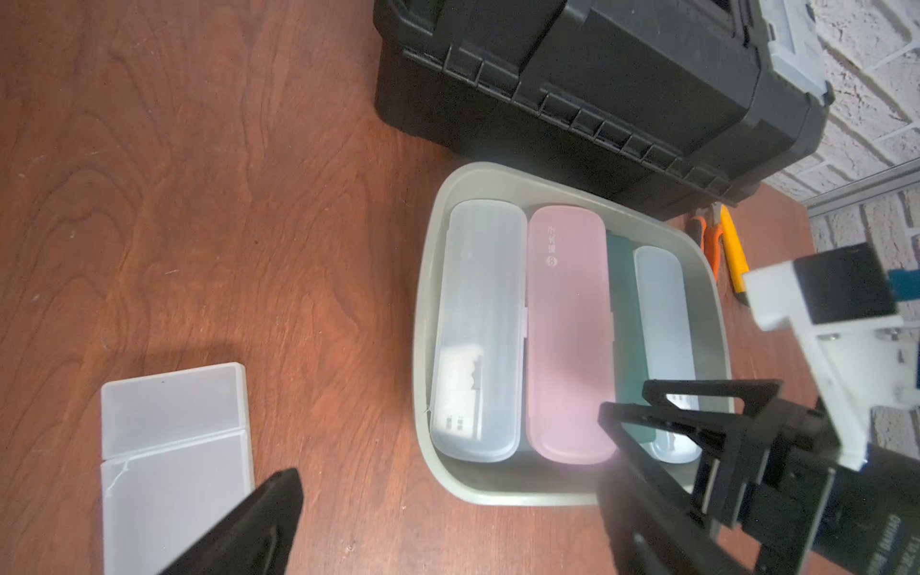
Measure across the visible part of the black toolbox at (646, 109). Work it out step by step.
Real size ≈ 40.5 cm
Opposite edges: (376, 109), (827, 109)
Apparent size = 827 - 376 = 451 px
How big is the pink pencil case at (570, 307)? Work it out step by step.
Real size ≈ 22.3 cm
Opposite edges: (570, 206), (570, 463)
Apparent size = 463 - 206 = 257 px
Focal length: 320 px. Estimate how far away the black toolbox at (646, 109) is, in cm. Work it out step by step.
Depth = focal length * real size / apparent size = 320 * 40.5 / 451 = 28.7 cm
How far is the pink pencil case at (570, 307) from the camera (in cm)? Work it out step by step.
Depth = focal length * real size / apparent size = 320 * 22.3 / 257 = 27.8 cm
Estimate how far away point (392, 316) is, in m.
0.289
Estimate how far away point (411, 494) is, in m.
0.264
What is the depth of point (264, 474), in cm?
23.1
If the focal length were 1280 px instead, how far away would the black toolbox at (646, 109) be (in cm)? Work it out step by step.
Depth = focal length * real size / apparent size = 1280 * 40.5 / 451 = 114.9 cm
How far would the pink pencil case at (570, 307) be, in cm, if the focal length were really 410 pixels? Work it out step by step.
Depth = focal length * real size / apparent size = 410 * 22.3 / 257 = 35.6 cm
